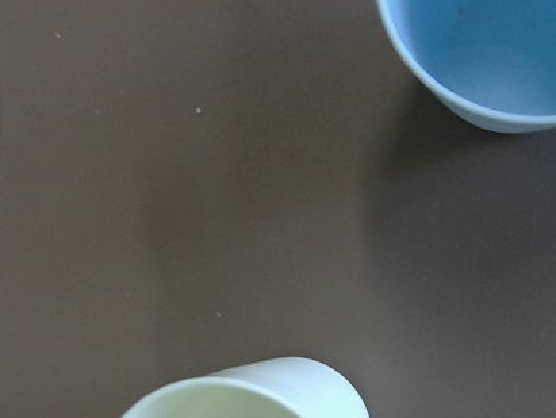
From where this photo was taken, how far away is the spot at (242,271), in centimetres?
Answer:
about 24.2 cm
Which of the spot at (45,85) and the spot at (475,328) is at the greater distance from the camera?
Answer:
the spot at (45,85)
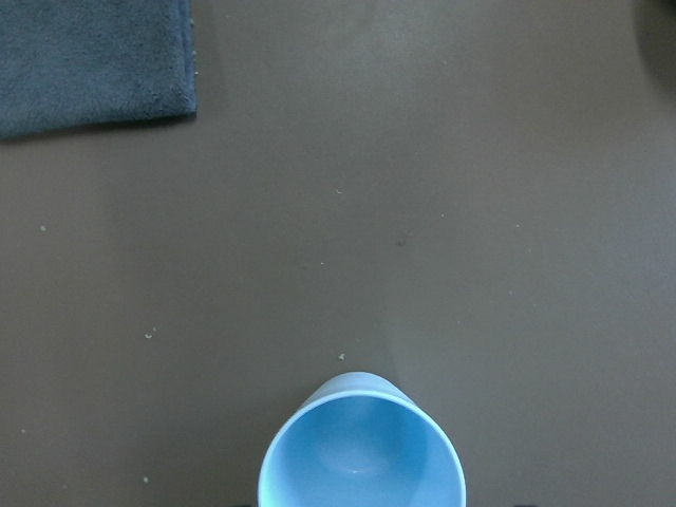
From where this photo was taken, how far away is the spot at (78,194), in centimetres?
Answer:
about 27.2 cm
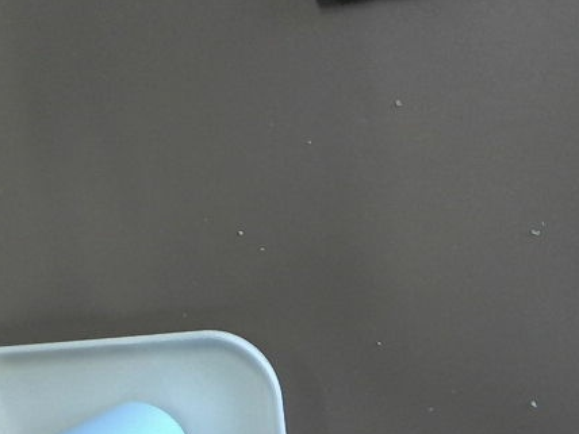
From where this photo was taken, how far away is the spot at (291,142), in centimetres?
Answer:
about 29.6 cm
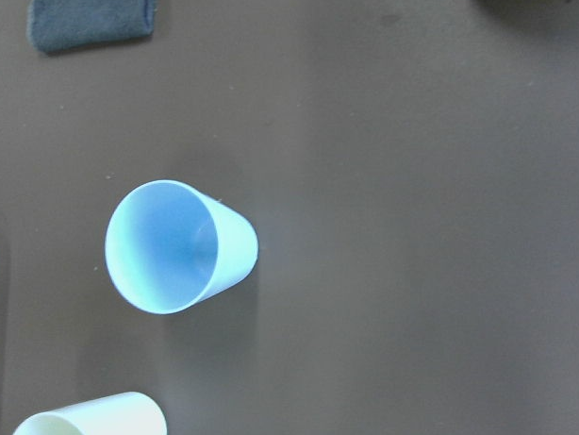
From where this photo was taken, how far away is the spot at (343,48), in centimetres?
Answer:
about 31.5 cm
